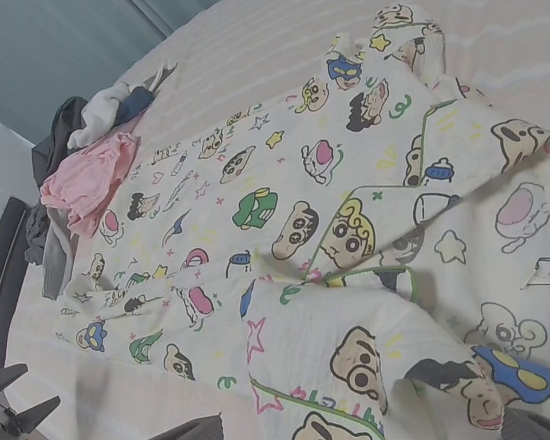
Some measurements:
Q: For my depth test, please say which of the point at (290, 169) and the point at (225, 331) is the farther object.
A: the point at (290, 169)
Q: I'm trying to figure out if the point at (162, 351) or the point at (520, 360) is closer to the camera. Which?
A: the point at (520, 360)
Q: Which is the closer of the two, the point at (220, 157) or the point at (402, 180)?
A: the point at (402, 180)
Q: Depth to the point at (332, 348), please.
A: around 14.5 cm
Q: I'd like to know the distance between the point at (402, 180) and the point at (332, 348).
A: around 12.5 cm
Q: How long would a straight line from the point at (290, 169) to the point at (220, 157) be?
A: around 11.9 cm
